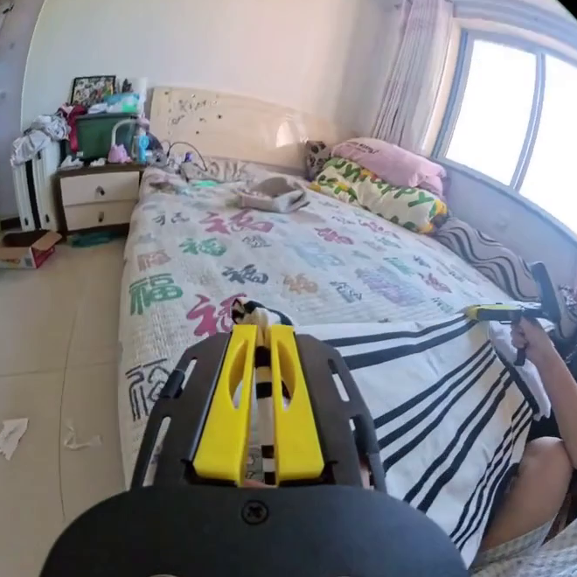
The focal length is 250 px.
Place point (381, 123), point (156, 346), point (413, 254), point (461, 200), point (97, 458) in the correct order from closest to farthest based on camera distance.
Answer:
point (156, 346) → point (97, 458) → point (413, 254) → point (461, 200) → point (381, 123)

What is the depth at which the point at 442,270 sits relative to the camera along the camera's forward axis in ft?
2.943

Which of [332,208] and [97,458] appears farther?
[332,208]

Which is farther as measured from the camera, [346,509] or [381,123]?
[381,123]

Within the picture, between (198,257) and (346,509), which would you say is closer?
(346,509)

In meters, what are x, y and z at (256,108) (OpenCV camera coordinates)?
(-0.223, -1.508, 1.756)

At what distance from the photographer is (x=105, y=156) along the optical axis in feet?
3.802

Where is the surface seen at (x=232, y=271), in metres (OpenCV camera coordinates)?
(-0.107, -0.034, 0.469)

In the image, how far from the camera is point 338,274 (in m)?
0.565

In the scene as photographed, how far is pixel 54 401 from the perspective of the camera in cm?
47.8

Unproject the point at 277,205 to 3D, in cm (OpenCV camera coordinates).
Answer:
(-3.5, -29.8, 86.5)

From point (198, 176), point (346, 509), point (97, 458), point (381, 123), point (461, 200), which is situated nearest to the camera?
point (346, 509)

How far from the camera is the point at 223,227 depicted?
66.0 centimetres

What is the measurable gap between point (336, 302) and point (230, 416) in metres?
0.406

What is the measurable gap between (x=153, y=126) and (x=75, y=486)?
6.787 ft

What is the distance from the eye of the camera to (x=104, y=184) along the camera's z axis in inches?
43.84

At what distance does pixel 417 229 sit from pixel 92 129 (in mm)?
2071

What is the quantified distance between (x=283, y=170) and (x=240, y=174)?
2.973ft

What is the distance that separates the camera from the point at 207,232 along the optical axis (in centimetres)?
61.0

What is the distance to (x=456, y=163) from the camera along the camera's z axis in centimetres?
169.2

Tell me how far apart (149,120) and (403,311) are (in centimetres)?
197.3

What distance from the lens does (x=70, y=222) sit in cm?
110.4

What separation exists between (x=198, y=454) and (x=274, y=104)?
239.6 centimetres
